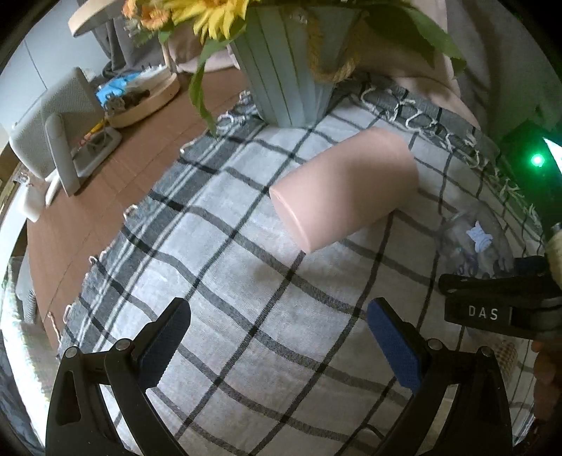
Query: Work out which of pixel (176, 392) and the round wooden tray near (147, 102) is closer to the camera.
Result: Pixel (176, 392).
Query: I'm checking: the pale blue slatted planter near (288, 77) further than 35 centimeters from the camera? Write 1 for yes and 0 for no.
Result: 0
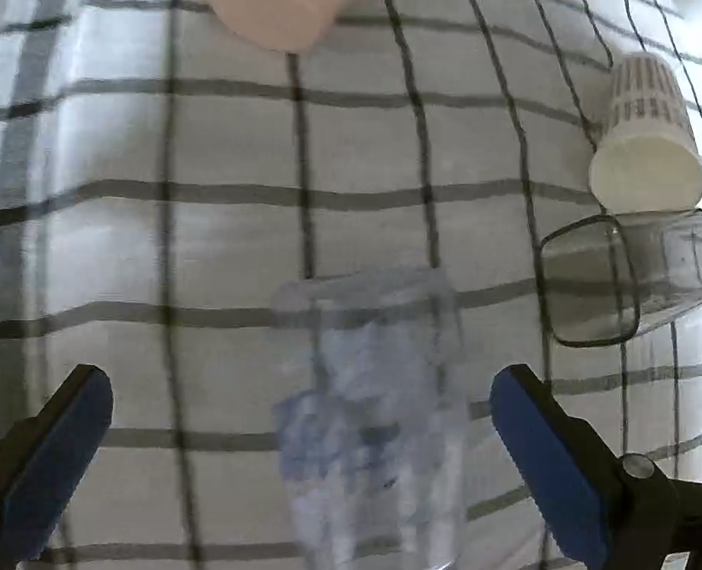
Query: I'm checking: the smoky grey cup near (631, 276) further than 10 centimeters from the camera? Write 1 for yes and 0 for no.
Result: 1
